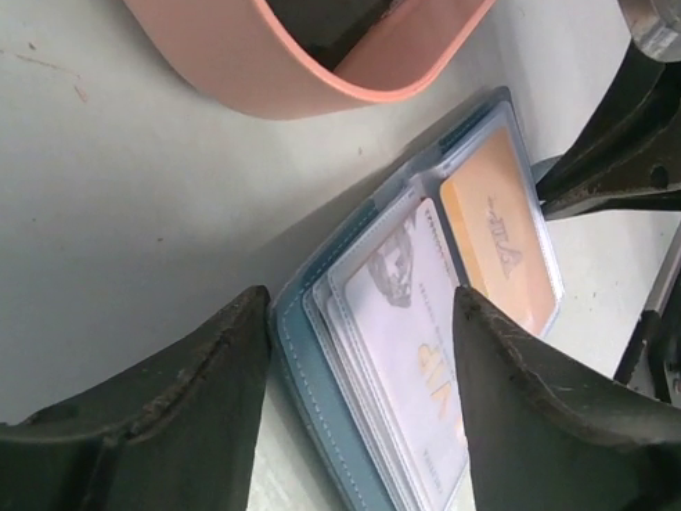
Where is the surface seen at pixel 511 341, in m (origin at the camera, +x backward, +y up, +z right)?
(-0.103, -0.015, 0.030)

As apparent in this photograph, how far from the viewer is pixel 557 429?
0.217ft

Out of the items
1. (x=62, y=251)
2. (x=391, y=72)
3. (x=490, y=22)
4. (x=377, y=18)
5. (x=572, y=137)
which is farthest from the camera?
(x=572, y=137)

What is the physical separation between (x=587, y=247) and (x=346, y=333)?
0.661 ft

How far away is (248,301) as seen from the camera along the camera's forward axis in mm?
131

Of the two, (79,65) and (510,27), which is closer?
(79,65)

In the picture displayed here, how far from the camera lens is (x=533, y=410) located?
0.075 meters

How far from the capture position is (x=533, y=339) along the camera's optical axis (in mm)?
106

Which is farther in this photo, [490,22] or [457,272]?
[490,22]

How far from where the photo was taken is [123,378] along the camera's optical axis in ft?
0.297

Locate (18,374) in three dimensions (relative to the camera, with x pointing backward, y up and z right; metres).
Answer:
(-0.115, -0.022, -0.060)

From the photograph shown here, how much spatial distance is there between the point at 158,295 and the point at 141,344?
11 millimetres

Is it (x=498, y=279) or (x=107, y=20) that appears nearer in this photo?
(x=107, y=20)

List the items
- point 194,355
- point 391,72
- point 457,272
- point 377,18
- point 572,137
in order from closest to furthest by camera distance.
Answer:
point 194,355 < point 391,72 < point 377,18 < point 457,272 < point 572,137

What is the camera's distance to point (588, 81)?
0.316 metres

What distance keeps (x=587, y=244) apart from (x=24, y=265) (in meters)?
0.275

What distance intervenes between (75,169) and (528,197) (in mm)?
173

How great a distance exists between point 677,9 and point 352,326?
104mm

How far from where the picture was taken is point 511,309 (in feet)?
0.735

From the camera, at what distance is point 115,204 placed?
12.8 centimetres

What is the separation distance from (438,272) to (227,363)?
0.103 meters

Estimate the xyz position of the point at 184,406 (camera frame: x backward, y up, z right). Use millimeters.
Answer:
(-80, -20, -20)

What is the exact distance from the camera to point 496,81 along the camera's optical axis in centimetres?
24.3
